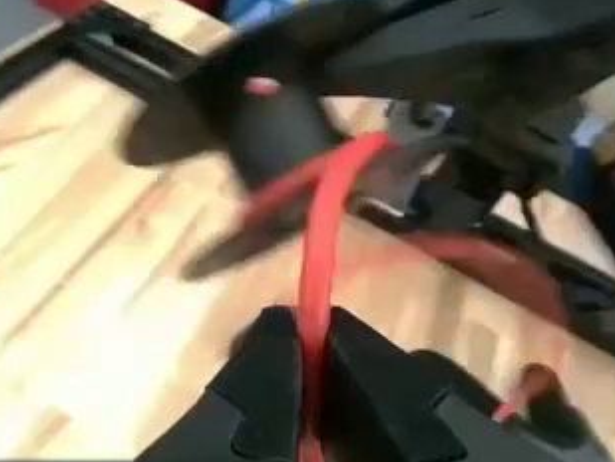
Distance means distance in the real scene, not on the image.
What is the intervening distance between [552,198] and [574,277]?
0.123 metres

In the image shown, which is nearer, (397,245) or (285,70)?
(285,70)

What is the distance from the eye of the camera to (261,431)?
0.064 meters

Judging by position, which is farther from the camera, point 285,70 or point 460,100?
point 460,100

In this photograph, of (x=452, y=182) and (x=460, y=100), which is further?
(x=452, y=182)

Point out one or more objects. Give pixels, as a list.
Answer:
- red cord [313,261]

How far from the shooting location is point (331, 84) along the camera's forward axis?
0.158 meters

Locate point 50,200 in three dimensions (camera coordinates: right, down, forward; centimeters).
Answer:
(-18.5, -2.2, 44.5)

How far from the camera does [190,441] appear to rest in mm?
61

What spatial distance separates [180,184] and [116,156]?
55 millimetres

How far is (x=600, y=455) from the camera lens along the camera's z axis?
0.452m

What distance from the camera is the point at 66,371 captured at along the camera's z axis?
1.200 ft

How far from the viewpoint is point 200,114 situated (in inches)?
6.17

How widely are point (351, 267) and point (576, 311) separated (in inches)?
7.37

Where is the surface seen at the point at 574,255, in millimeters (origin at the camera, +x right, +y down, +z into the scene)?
(231, 22, 594)

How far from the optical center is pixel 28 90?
51.3 cm

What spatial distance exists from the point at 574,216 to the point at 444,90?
0.530 metres

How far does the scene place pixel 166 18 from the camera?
646 millimetres
